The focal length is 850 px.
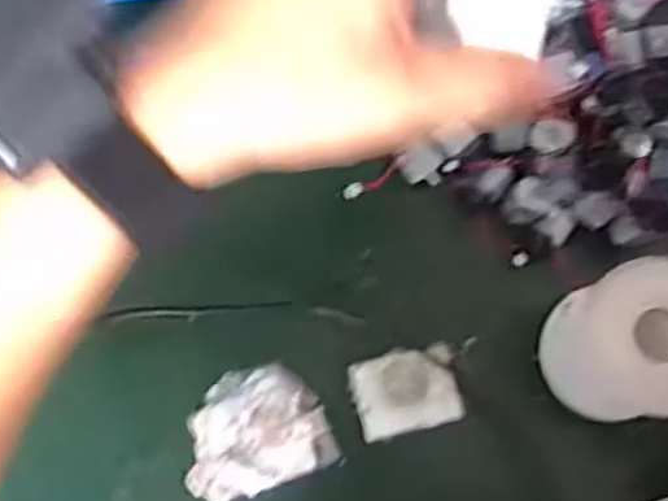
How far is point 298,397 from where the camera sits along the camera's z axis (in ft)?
1.288

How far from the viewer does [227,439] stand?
38.7cm

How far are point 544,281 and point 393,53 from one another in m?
0.200

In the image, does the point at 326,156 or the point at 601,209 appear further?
the point at 601,209

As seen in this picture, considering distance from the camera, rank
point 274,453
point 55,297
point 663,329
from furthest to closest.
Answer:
1. point 274,453
2. point 663,329
3. point 55,297

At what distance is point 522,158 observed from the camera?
40.6 centimetres

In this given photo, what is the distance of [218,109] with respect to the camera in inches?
9.15

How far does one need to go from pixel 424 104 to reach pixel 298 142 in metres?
0.036

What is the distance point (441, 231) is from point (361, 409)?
94mm

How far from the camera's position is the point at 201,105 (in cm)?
23.2

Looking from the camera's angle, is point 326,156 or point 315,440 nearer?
point 326,156

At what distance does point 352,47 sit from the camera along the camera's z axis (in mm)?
228

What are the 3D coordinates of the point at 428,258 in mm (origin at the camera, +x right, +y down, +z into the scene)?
(46, 4, 412)

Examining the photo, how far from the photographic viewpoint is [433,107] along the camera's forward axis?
0.763ft

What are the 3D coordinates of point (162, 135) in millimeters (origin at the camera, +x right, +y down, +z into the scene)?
(-46, -31, 231)

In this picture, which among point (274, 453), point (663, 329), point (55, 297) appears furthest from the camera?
point (274, 453)

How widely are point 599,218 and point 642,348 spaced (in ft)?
0.243

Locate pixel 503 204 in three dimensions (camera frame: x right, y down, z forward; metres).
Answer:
(0.080, -0.022, 0.404)

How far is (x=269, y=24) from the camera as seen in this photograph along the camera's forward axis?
0.745ft

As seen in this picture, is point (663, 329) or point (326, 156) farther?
point (663, 329)

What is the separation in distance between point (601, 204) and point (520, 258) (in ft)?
0.145

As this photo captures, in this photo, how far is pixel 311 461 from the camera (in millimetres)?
386
